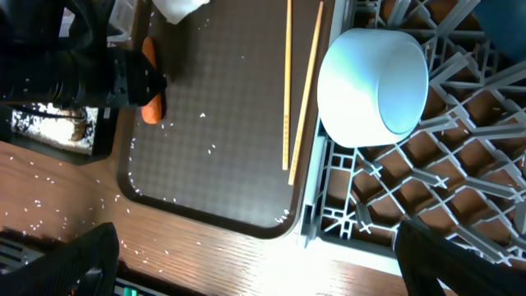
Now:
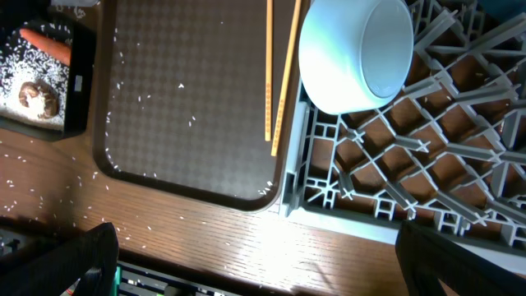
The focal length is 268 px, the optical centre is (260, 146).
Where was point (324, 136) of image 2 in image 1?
[340, 167]
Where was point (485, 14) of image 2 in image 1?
[499, 53]
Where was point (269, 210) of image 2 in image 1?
[286, 239]
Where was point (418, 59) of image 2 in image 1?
[434, 93]
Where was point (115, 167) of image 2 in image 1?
[136, 191]
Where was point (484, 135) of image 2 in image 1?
[504, 169]
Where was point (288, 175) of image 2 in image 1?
[307, 206]
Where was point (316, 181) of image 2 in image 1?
[333, 211]
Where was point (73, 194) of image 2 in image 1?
[95, 216]
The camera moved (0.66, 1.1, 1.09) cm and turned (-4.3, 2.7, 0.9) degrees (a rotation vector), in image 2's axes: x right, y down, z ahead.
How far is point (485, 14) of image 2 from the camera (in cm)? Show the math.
Same point in image 1: (499, 53)
Lens distortion: small
Without the rotation = (499, 53) rotated by (4.3, -2.7, -0.9) degrees = (482, 30)
Parallax in y = 30 − 14 = 16 px
Pixels from centre = 30 − 146 = -116 px
Depth = (focal length × move down − pixels from centre × move ahead) / parallax = (268 × 1.1 − (-116) × 1.09) / 16 = (294.8 − (-126.44)) / 16 = 421.24 / 16 = 26.3 cm
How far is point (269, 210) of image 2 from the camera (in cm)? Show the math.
Same point in image 1: (286, 239)
Lens distortion: small
Without the rotation = (286, 239) rotated by (4.3, -2.7, -0.9) degrees = (274, 216)
Parallax in y = 216 − 210 = 6 px, too small to triangulate
Estimated depth ≈ 35.6 cm
